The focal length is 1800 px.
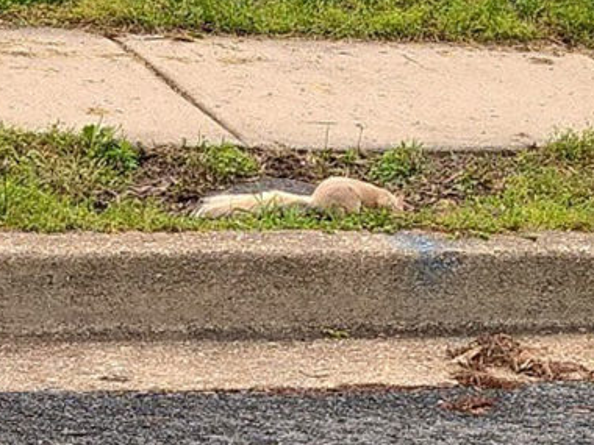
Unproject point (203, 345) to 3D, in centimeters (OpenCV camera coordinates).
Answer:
(-22, 29, 422)

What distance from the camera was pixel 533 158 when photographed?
522 cm

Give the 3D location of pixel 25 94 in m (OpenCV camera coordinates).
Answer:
(-0.81, -0.38, 5.38)

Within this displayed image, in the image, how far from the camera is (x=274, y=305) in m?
4.29

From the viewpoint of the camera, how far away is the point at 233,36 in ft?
21.1

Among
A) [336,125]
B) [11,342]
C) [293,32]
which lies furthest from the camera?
[293,32]

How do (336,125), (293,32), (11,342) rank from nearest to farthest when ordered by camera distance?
(11,342) < (336,125) < (293,32)

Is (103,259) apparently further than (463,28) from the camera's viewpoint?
No

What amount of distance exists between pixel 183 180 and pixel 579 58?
2.25 meters

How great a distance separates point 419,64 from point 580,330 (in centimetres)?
199

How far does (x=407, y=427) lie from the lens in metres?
3.75

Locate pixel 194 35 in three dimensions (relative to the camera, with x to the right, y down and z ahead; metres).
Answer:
(-0.36, -0.67, 6.40)

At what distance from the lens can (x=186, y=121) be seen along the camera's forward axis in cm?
528

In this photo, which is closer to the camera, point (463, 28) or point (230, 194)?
point (230, 194)

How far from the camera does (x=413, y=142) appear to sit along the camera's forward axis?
5231 mm

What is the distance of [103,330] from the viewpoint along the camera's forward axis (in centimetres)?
419

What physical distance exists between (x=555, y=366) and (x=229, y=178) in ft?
3.76

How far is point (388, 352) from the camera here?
14.0 ft

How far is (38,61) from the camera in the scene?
5.79 meters

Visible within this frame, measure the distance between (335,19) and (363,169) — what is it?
165 centimetres

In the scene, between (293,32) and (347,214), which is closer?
(347,214)

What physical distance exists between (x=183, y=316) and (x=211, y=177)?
725 mm

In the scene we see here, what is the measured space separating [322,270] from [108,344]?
540 mm
